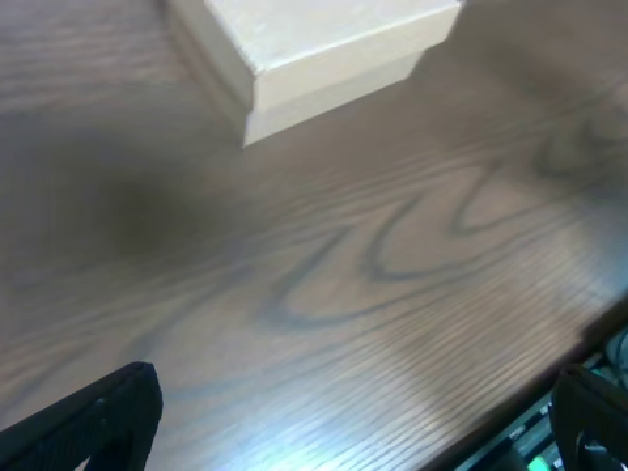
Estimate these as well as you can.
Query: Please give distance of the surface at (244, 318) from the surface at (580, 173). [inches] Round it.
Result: 16 inches
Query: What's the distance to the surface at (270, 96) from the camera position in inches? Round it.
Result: 12 inches
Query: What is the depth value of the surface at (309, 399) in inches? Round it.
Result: 13 inches
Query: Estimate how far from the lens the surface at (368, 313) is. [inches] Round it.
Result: 14 inches
